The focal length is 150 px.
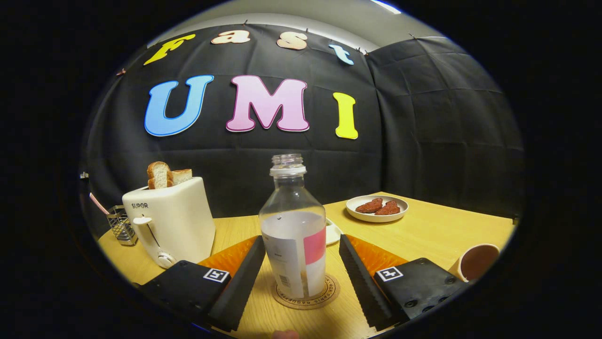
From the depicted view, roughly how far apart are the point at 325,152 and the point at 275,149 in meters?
0.256

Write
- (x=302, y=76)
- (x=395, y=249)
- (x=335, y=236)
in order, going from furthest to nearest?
(x=302, y=76) → (x=335, y=236) → (x=395, y=249)

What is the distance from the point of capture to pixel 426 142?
763 millimetres

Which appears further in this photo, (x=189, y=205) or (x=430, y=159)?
(x=430, y=159)

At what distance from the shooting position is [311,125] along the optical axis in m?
0.680

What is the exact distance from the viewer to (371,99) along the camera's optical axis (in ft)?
3.068

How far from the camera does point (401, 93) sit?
826 millimetres

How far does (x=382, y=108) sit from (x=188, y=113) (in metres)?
1.215

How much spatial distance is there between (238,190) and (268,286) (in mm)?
431

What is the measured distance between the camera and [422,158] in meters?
0.802

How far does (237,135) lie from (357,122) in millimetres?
685

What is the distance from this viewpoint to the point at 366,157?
0.906 metres

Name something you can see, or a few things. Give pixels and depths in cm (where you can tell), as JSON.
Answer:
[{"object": "white toaster", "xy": [171, 219]}, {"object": "clear uncapped bottle", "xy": [293, 230]}, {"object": "pinkish cup", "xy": [476, 262]}, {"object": "white plate", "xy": [377, 208], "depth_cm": 44.3}, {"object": "metal rack", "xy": [121, 225]}, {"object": "wooden table", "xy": [423, 230], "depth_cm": 27.6}]

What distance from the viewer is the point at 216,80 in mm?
436

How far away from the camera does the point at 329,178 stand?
752 millimetres

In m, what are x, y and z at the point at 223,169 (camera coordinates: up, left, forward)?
(0.024, 0.294, 0.497)

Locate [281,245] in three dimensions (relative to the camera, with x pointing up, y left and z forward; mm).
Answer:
(-66, 20, 114)
